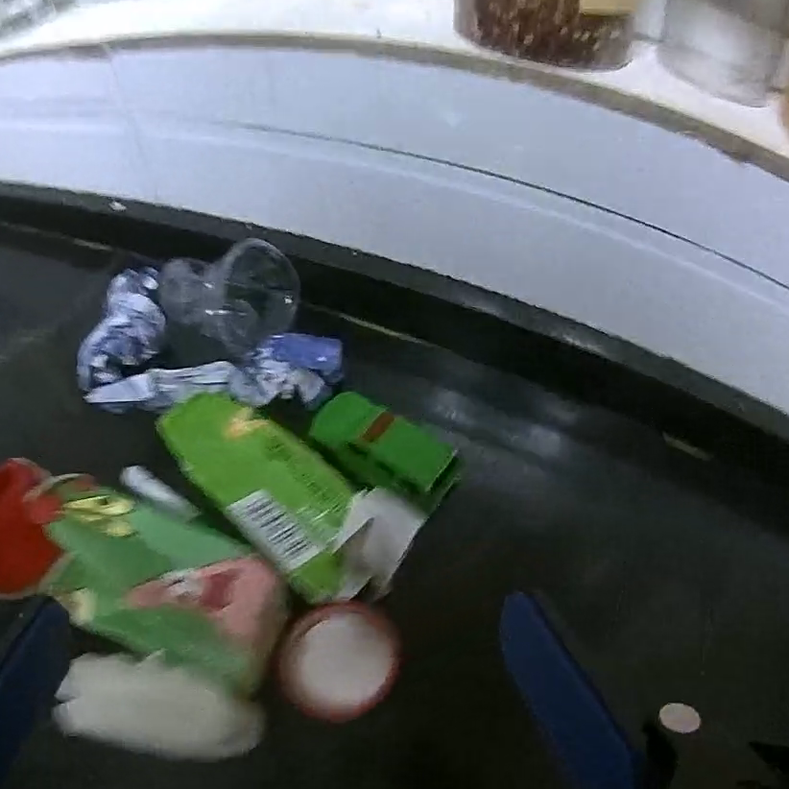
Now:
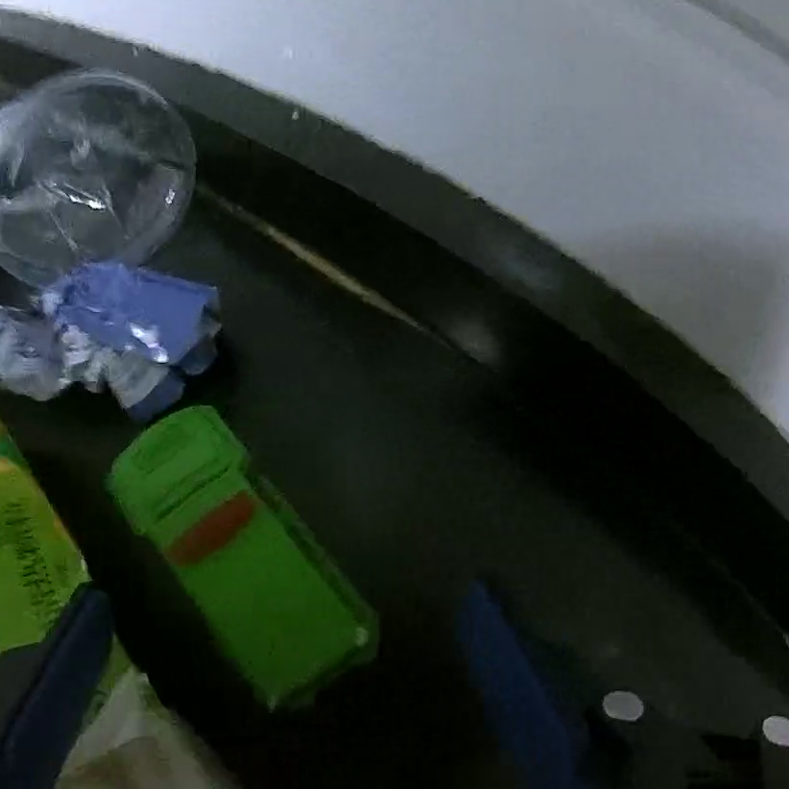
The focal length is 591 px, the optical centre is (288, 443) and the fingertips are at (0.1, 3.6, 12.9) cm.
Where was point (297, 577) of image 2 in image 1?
[422, 436]
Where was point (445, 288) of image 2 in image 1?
[444, 321]
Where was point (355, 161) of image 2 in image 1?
[390, 270]
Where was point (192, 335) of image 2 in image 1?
[338, 361]
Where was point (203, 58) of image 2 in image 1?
[292, 229]
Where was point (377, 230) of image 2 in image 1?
[407, 301]
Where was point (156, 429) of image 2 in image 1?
[336, 399]
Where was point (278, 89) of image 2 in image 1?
[342, 242]
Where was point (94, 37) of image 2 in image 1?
[211, 218]
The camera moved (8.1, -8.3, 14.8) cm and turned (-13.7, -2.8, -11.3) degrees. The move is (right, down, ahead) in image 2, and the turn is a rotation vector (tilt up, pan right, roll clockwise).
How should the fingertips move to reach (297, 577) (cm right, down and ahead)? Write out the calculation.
Same point in image 1: (422, 436)
Lens distortion: small
Corrected for the turn = (422, 436) rotated by (13.7, 2.8, 11.3) degrees = (470, 322)
Parallax in y = 322 - 577 = -255 px
Pixels from centre = 322 - 443 = -121 px
Depth = (focal length × move down - pixels from centre × move ahead) / parallax = (591 × (-8.3) - (-121) × 14.8) / (-255) = (-4905.3 - (-1790.8)) / (-255) = -3114.5 / (-255) = 12.2 cm
Right of the camera = (x - centre x) × depth / focal length = (297 - 288) × 12.2 / 591 = 0.2 cm
Down from the camera = (y - centre y) × depth / focal length = (577 - 443) × 12.2 / 591 = 2.8 cm
Offset = (right, down, depth) - fingertips = (0.2, 2.8, 12.2) - (0.1, 3.6, 12.9) = (0.1, -0.8, -0.7) cm
Between the fingers? yes
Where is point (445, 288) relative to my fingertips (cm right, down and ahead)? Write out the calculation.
Same point in image 1: (444, 321)
Lens distortion: small
Corrected for the turn = (444, 321) rotated by (13.7, 2.8, 11.3) degrees = (526, 201)
Parallax in y = 201 - 288 = -87 px
Pixels from centre = 201 - 443 = -242 px
Depth = (focal length × move down - pixels from centre × move ahead) / parallax = (591 × (-8.3) - (-242) × 14.8) / (-87) = (-4905.3 - (-3581.6)) / (-87) = -1323.7 / (-87) = 15.2 cm
Right of the camera ≈ 4.3 cm
Down from the camera ≈ -4.2 cm
Offset = (right, down, depth) - fingertips = (4.3, -4.2, 15.2) - (0.1, 3.6, 12.9) = (4.2, -7.8, 2.3) cm
Between the fingers? no
